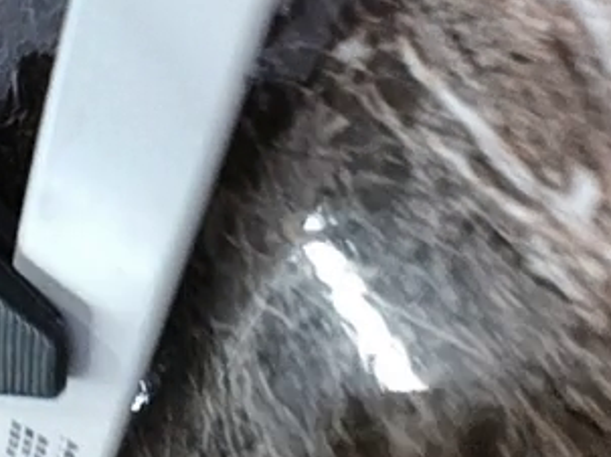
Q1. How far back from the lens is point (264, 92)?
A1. The depth is 4.3 inches.

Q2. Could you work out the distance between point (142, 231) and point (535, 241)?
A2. I get 2.2 inches.

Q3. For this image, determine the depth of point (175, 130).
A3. Its depth is about 3.7 inches.

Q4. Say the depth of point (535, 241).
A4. It's 3.2 inches away.

